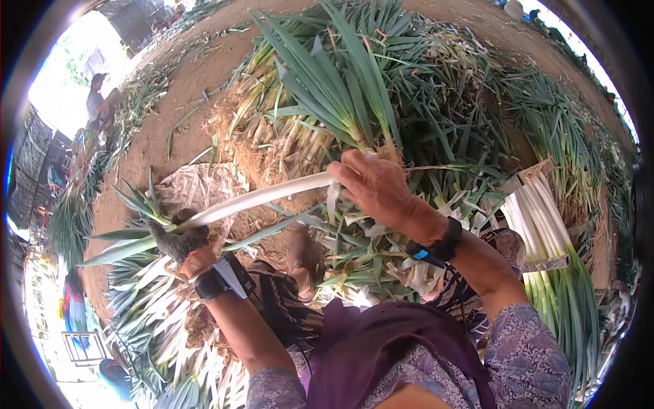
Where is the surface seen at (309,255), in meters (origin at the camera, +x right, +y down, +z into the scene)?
(-0.071, 0.149, 0.733)

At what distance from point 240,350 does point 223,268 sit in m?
0.129

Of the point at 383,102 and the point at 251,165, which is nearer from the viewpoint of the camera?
the point at 383,102

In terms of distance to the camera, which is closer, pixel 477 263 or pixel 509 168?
pixel 477 263

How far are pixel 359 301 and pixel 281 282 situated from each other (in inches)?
12.92

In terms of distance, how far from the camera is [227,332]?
24.6 cm

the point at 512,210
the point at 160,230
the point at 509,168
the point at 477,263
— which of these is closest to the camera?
the point at 477,263

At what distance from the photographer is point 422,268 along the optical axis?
1.773 feet

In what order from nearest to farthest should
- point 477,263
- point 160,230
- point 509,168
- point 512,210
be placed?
1. point 477,263
2. point 160,230
3. point 512,210
4. point 509,168

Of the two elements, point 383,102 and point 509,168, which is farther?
point 509,168

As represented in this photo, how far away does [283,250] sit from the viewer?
76.9 centimetres

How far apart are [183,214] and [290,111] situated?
0.494 meters

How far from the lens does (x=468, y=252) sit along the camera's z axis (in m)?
0.237

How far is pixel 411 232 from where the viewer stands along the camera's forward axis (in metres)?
0.265

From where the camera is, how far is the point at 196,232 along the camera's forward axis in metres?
0.286

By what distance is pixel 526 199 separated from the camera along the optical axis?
17.68 inches

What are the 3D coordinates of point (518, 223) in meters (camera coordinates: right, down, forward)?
(0.568, 0.030, 0.433)

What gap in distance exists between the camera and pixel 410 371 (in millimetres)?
188

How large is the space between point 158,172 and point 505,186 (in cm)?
175.2

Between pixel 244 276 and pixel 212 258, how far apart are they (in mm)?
61

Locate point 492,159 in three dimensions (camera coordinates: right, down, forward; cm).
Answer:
(71.4, -23.2, 68.6)

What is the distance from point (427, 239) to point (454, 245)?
0.040 metres

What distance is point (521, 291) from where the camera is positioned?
0.186m
